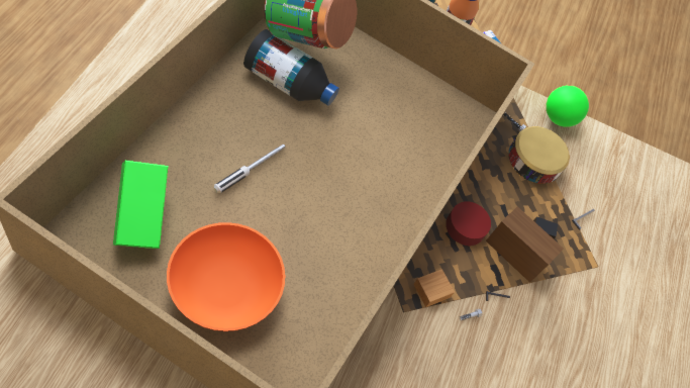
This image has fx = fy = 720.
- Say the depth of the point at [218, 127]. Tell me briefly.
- Roughly 99.8 cm from the viewpoint.
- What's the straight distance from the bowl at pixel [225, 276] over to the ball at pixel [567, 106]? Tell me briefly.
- ~57.4 cm
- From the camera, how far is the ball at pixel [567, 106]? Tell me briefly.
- 108.7 cm, roughly.
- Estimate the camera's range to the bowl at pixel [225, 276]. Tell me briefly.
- Looks like 88.5 cm.
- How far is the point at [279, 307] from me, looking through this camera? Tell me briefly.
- Somewhere near 88.3 cm.
